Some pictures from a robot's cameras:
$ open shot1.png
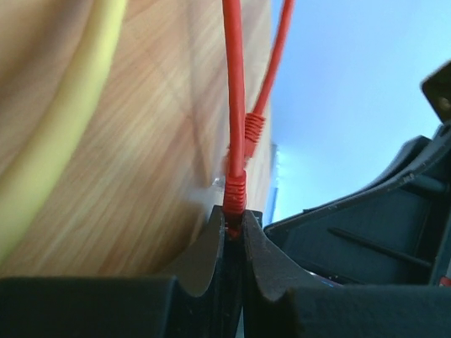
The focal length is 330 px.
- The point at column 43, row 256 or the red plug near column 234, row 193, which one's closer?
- The point at column 43, row 256 is closer to the camera.
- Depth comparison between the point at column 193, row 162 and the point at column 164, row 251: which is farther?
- The farther one is the point at column 193, row 162.
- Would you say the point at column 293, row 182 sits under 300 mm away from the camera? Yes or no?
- no
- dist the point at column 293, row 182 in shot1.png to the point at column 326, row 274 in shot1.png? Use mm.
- Best guess: 415 mm.
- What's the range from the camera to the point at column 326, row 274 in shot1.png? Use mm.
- Close to 160 mm.
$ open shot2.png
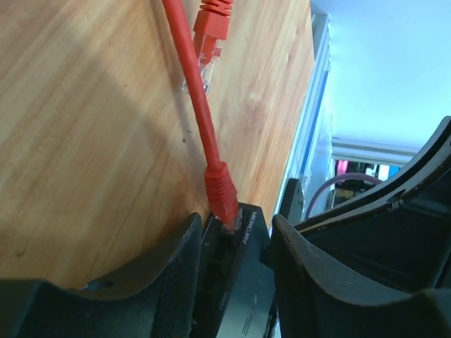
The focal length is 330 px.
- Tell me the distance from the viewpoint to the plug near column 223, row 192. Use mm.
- Close to 143 mm.
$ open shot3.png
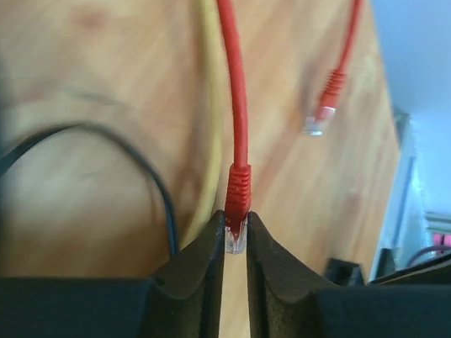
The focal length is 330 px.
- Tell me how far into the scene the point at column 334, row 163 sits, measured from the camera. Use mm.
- I'd say 264 mm.
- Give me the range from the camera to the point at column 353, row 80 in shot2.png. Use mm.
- About 488 mm.
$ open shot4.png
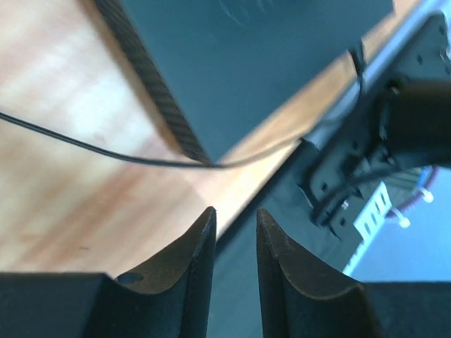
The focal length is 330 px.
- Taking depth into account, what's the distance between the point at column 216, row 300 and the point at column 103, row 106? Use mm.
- 126 mm or so.
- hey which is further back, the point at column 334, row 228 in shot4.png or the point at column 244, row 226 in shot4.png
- the point at column 334, row 228 in shot4.png
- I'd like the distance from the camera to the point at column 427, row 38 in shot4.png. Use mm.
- About 260 mm from the camera.
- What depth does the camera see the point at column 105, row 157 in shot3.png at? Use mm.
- 109 mm or so.
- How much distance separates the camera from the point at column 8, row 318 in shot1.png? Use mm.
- Maybe 32 mm.
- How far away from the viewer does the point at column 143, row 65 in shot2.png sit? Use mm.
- About 108 mm.
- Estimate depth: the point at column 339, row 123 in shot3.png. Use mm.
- It's about 265 mm away.
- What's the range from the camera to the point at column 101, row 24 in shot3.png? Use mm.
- Looks like 106 mm.
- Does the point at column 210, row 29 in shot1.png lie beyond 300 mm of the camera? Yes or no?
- no
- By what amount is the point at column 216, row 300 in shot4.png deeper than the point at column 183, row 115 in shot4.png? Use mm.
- My estimate is 62 mm.
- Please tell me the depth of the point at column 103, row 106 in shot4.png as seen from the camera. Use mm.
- The camera is 138 mm from the point at column 103, row 106 in shot4.png.
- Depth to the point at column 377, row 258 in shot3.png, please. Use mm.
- Estimated at 384 mm.
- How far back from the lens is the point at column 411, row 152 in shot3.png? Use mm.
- Somewhere near 499 mm.
